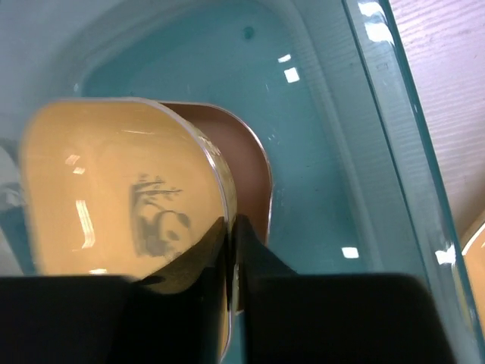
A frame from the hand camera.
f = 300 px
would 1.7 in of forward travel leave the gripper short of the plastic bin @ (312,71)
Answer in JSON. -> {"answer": true}
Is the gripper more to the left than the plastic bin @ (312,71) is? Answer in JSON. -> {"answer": true}
